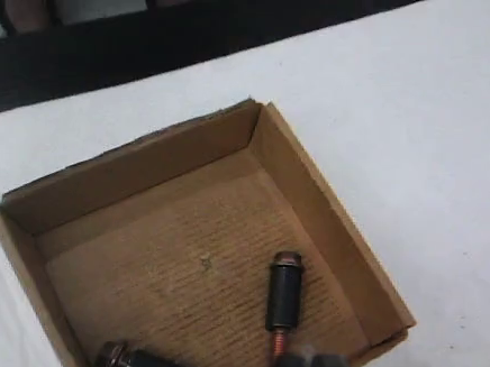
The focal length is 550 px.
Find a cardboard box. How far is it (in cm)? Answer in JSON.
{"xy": [145, 244], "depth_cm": 30.8}
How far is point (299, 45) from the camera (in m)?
0.38
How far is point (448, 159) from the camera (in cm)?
37.0
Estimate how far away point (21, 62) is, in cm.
33.5
